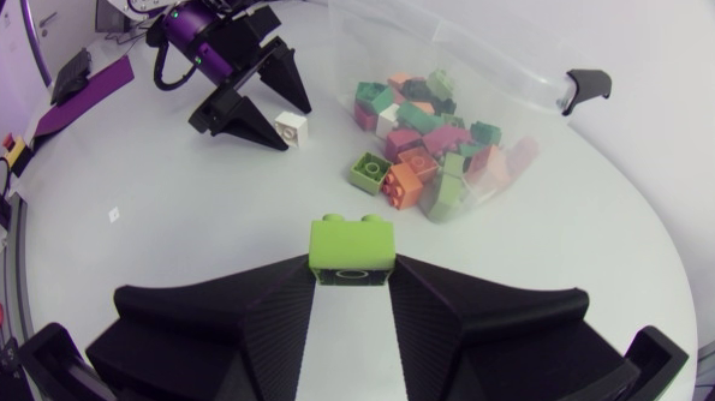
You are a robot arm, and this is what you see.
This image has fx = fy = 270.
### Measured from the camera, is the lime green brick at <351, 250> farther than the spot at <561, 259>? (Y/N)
N

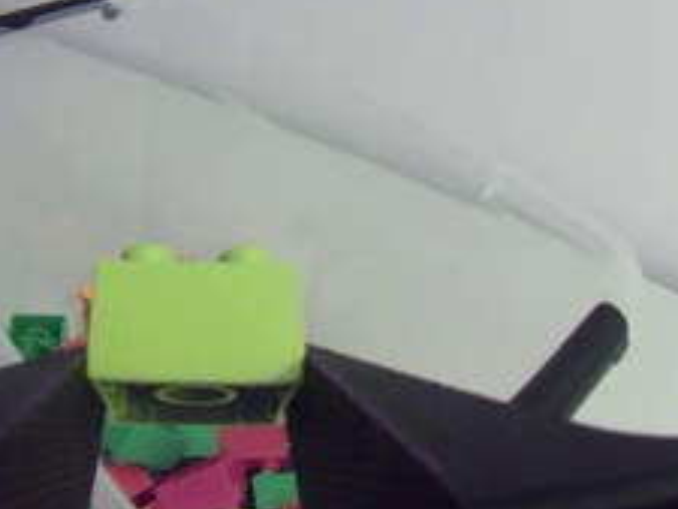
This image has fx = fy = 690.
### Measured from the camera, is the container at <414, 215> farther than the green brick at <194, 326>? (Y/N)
Y

